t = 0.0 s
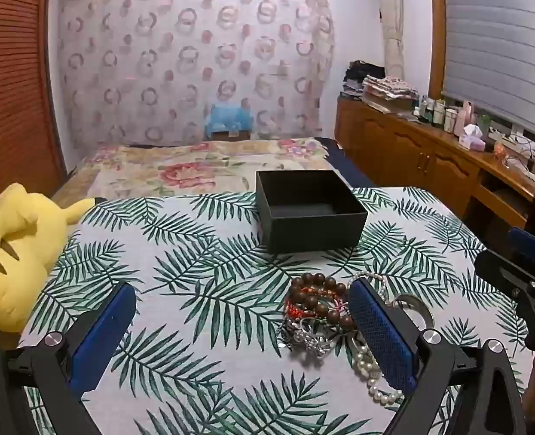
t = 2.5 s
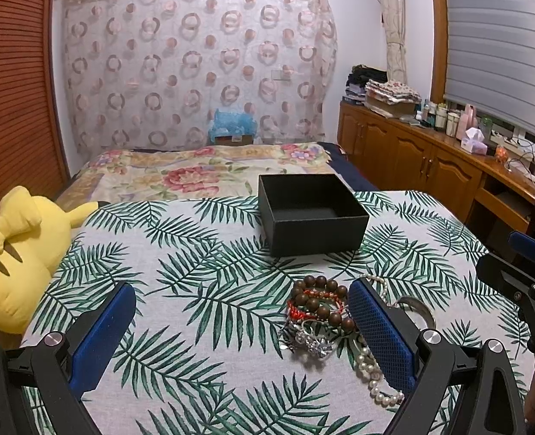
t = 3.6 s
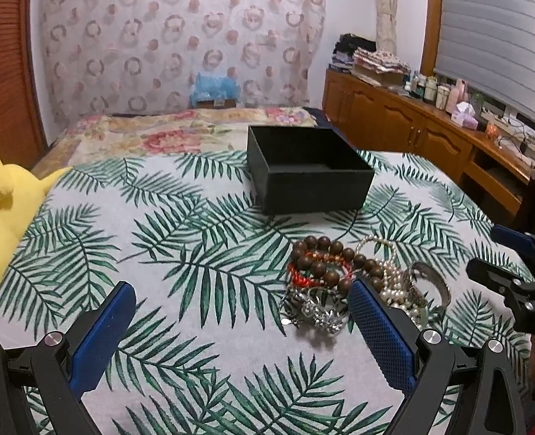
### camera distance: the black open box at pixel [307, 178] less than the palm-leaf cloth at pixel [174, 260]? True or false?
False

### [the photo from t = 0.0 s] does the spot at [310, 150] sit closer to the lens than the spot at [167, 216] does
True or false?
False

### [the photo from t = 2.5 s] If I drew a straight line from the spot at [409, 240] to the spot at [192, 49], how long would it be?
203.6 centimeters

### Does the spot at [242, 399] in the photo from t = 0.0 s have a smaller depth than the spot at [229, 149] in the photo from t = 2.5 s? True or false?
True

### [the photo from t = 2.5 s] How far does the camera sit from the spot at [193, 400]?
17.7 centimeters

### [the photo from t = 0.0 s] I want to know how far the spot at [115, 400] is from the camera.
15.8 centimeters

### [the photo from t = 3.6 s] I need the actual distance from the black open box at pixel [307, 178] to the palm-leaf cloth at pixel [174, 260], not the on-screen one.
15.4 centimeters

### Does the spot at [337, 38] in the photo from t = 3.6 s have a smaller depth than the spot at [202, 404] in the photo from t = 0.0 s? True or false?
False

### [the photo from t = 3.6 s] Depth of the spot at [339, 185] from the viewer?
28.4 centimeters

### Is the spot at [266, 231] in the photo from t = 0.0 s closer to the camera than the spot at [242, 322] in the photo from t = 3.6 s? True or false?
False

